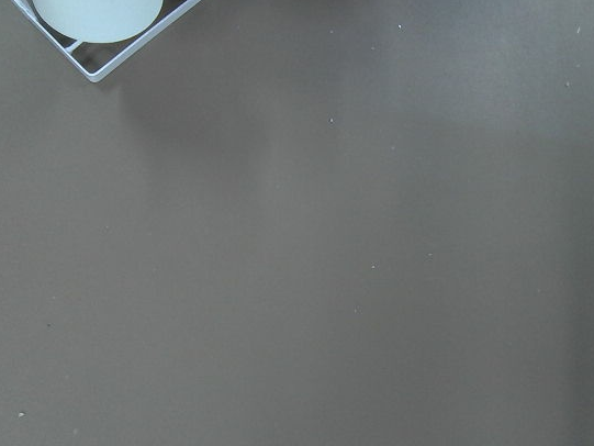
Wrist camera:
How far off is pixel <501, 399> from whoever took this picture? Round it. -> 45 cm
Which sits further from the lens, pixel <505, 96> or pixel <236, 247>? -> pixel <505, 96>
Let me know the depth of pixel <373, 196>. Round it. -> 43 cm
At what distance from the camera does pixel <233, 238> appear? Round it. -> 40 cm
